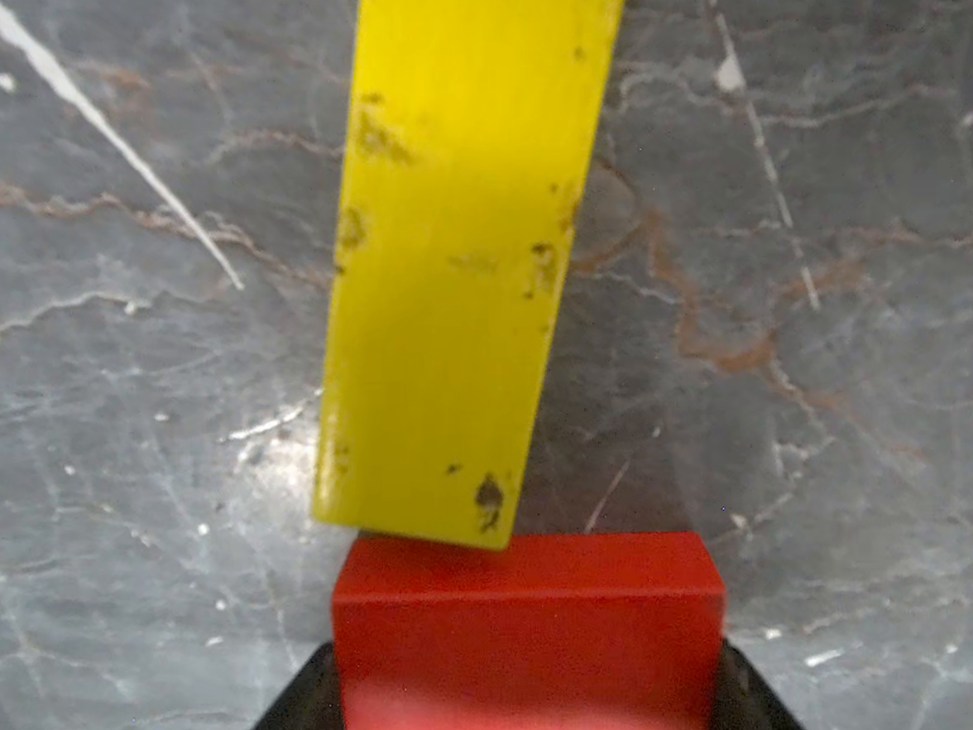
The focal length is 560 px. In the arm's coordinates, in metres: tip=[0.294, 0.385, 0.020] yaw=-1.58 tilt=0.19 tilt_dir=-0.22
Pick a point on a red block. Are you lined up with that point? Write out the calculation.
Red block: at (559, 639)
Going straight down, the gripper lands at: (546, 670)
Error right in the image ≈ 0.002 m
Error up in the image ≈ 0.013 m
Image right, in the arm's axes = (cos(yaw), sin(yaw)) = (cos(-1.58), sin(-1.58)) = (-0.009, -1.000)
Image up, in the arm's axes = (-sin(yaw), cos(yaw)) = (1.000, -0.009)
Move = error right · image right + error up · image up = 0.002 · (-0.009, -1.000) + 0.013 · (1.000, -0.009) = (0.013, -0.002) m
Goal = tip + move = (0.294, 0.385) + (0.013, -0.002) = (0.307, 0.383) m
Length of the move = √(0.013² + (-0.002)²) = 0.013 m
Lined up (within 0.02 m)? 0.013 < 0.02, so yes
